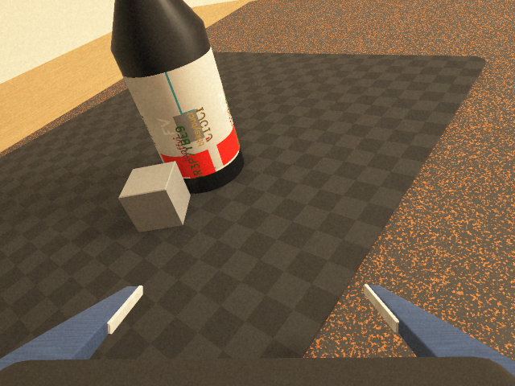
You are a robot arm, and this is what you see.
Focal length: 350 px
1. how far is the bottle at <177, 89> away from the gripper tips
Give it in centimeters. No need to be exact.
~14 cm
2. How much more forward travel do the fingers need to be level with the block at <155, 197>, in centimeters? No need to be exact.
~9 cm
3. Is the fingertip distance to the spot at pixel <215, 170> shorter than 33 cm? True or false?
true
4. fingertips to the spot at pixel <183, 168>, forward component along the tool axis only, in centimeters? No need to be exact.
~12 cm
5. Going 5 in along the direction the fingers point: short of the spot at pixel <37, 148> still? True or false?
true
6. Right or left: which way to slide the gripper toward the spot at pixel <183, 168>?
left
